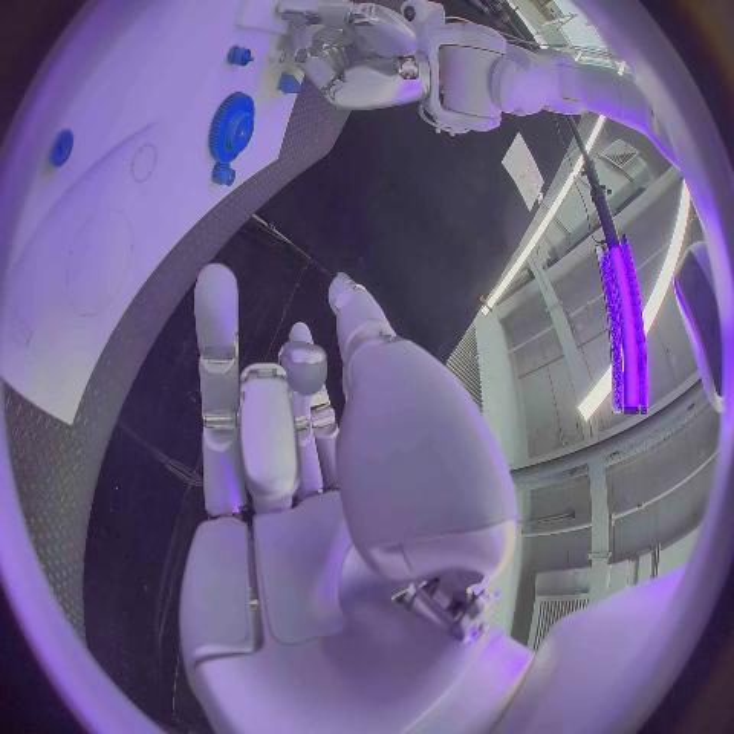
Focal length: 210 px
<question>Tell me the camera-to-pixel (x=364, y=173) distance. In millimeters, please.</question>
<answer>about 742 mm</answer>
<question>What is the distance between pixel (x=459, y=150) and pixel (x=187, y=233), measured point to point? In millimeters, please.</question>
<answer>about 1082 mm</answer>
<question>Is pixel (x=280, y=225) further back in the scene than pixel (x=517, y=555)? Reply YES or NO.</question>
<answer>NO</answer>
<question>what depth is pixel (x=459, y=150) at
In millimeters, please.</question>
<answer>about 689 mm</answer>
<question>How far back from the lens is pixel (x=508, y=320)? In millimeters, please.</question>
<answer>about 2726 mm</answer>
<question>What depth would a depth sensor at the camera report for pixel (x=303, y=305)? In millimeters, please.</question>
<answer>about 804 mm</answer>
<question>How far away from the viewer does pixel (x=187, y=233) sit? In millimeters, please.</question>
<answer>about 158 mm</answer>
